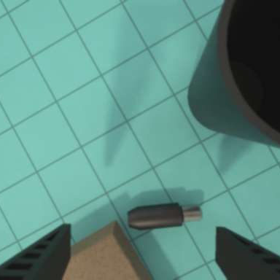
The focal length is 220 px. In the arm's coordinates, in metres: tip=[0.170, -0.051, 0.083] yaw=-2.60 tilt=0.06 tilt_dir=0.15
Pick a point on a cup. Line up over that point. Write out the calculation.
Cup: at (257, 73)
Where the gripper would land: (141, 220)
Error right in the picture ≈ 0.075 m
Error up in the picture ≈ 0.097 m
Picture right, in the arm's axes = (cos(yaw), sin(yaw)) = (cos(-2.60), sin(-2.60)) = (-0.857, -0.516)
Picture up, in the arm's axes = (-sin(yaw), cos(yaw)) = (0.516, -0.857)
Move = error right * picture right + error up * picture up = 0.075 * (-0.857, -0.516) + 0.097 * (0.516, -0.857) = (-0.014, -0.122) m
New position = tip + move = (0.170, -0.051) + (-0.014, -0.122) = (0.156, -0.173) m
Length of the move = sqrt((-0.014)^2 + (-0.122)^2) = 0.123 m
Lined up already (within 0.02 m)? 0.123 >= 0.02, so no
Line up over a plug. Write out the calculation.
Plug: at (162, 216)
Where the gripper would land: (141, 220)
Error right in the picture ≈ 0.014 m
Error up in the picture ≈ 0.003 m
Picture right, in the arm's axes = (cos(yaw), sin(yaw)) = (cos(-2.60), sin(-2.60)) = (-0.857, -0.516)
Picture up, in the arm's axes = (-sin(yaw), cos(yaw)) = (0.516, -0.857)
Move = error right * picture right + error up * picture up = 0.014 * (-0.857, -0.516) + 0.003 * (0.516, -0.857) = (-0.010, -0.010) m
New position = tip + move = (0.170, -0.051) + (-0.010, -0.010) = (0.160, -0.061) m
Length of the move = sqrt((-0.010)^2 + (-0.010)^2) = 0.014 m
Lined up already (within 0.02 m)? 0.014 < 0.02, so yes
